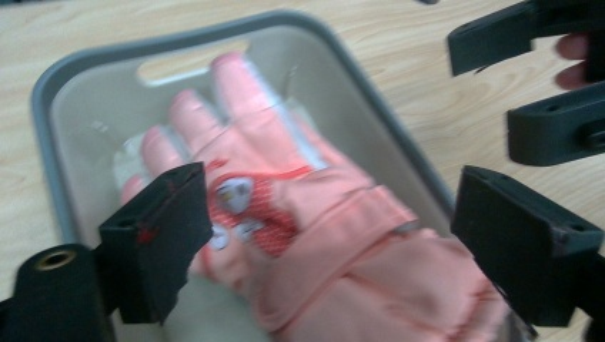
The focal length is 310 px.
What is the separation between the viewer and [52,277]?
0.187 feet

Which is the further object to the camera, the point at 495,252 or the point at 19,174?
the point at 19,174

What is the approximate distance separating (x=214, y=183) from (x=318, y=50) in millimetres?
146

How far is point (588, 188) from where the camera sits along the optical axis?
1.069 feet

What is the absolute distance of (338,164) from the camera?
159mm

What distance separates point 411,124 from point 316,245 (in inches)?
9.21

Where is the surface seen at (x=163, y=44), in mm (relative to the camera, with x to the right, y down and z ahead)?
(-95, -87, 211)

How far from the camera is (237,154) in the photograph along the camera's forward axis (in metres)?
0.15

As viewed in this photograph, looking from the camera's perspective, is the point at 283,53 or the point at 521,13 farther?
the point at 283,53

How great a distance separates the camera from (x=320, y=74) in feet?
0.83

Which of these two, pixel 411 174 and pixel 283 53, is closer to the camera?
pixel 411 174

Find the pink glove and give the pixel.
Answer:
(314, 235)

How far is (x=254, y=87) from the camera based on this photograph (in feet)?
0.54

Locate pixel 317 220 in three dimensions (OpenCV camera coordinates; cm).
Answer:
(0.7, 2.2, 13.8)

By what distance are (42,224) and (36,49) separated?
17.6 centimetres

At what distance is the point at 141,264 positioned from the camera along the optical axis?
6.5 cm

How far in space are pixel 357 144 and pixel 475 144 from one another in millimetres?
166

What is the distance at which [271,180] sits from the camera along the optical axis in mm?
147
